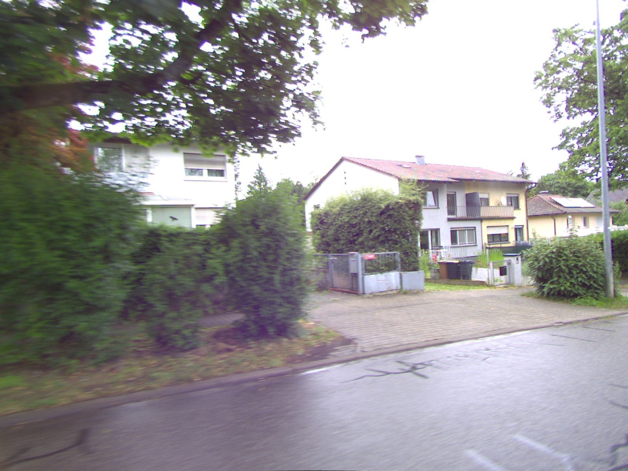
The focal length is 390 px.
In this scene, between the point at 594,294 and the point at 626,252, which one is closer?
the point at 594,294

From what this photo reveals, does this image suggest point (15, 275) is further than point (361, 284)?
No

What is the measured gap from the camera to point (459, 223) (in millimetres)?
30127

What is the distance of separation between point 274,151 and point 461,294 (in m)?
6.70

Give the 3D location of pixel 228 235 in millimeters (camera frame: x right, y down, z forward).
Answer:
(-1434, -5, 6515)

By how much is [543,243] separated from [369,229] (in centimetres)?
534

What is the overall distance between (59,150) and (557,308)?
1188cm

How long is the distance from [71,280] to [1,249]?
765 mm

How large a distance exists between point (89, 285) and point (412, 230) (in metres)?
9.44

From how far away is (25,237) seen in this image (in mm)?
4386

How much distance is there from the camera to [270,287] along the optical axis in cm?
609

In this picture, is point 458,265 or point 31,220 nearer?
point 31,220

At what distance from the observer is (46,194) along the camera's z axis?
14.6ft

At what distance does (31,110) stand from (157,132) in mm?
3052

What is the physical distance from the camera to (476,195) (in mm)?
31232

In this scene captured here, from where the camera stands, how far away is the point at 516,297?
10633mm

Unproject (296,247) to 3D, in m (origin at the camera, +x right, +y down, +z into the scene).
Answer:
(-0.30, 0.21, 6.65)

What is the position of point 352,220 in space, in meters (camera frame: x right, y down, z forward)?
(1.37, -0.50, 13.62)

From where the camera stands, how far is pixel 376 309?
871 centimetres

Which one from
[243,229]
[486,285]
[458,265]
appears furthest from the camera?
[458,265]

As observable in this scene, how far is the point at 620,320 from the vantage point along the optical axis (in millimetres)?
7820

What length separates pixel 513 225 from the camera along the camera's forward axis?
36503 millimetres

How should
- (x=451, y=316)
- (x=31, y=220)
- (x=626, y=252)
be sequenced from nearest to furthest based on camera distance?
(x=31, y=220), (x=451, y=316), (x=626, y=252)
